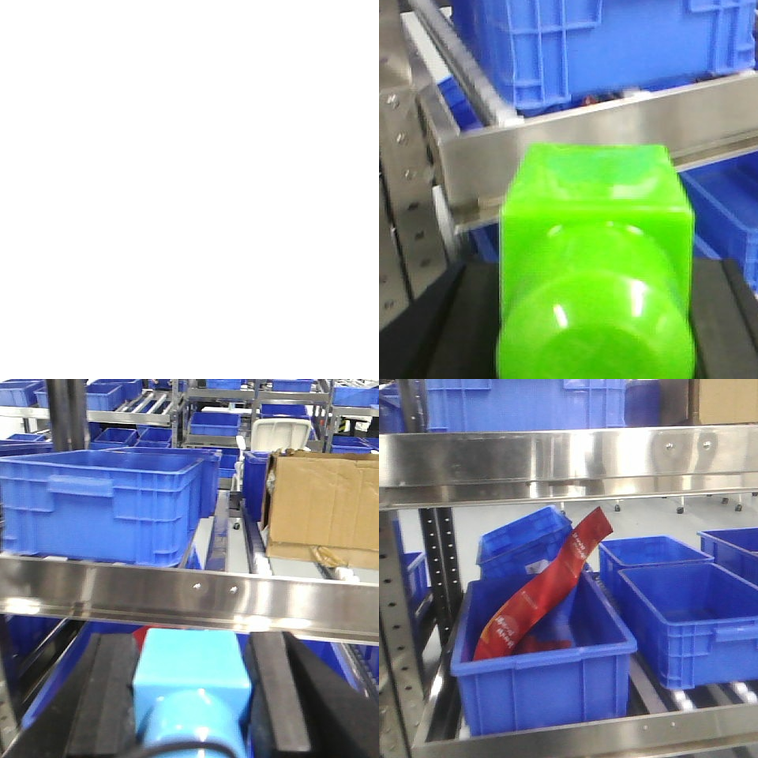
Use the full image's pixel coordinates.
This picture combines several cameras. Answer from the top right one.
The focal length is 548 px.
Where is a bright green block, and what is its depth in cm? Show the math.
Position in the image: (596, 221)
Endpoints: (500, 287), (692, 287)
Size in the image = 692 - 500 = 192 px
Physical size ~ 3.4 cm
Depth = focal length * physical size / size in the image = 548 * 3.4 / 192 = 9.7 cm
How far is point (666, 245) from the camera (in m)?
0.097
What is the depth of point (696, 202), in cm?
120.0
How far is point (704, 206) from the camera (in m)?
1.186
